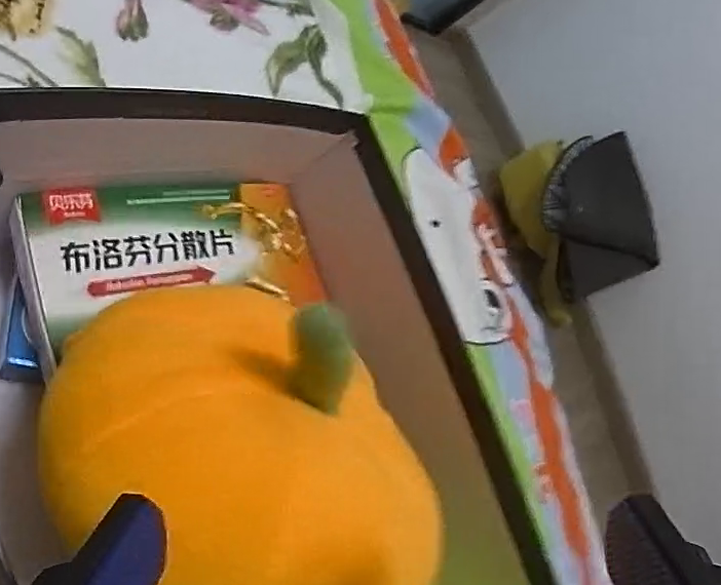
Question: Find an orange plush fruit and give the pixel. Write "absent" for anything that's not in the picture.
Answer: [240, 479]

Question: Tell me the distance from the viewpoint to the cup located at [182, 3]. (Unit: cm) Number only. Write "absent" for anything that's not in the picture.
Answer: absent

